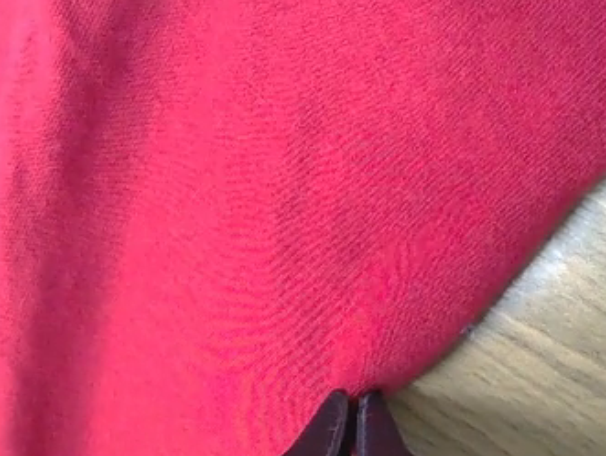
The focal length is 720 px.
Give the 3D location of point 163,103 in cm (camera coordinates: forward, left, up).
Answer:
(16.4, 3.0, 2.7)

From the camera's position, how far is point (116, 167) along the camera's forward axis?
0.174 meters

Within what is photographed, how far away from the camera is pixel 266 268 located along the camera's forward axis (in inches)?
5.91

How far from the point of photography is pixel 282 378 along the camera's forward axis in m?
0.152

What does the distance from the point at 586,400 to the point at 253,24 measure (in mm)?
95

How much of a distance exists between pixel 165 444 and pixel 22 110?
87 mm

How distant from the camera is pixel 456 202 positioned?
0.124 meters

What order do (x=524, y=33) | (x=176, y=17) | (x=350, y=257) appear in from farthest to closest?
(x=176, y=17) > (x=350, y=257) > (x=524, y=33)

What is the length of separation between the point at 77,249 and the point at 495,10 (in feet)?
0.385

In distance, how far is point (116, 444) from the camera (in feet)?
0.624

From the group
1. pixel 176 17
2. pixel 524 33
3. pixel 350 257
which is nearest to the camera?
pixel 524 33

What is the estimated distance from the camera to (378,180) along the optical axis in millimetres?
133

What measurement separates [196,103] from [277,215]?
31mm

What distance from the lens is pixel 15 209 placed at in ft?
0.608

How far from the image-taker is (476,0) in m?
0.117

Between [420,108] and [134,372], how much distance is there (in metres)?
0.101

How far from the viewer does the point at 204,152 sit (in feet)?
0.522

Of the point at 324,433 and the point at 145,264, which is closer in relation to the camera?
the point at 324,433

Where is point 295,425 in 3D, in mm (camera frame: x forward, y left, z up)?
(153, 2, -43)

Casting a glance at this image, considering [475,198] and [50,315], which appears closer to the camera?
[475,198]

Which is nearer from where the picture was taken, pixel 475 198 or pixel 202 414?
pixel 475 198

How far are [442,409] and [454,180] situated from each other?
0.046m

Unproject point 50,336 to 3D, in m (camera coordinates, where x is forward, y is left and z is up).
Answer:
(0.193, 0.065, -0.028)
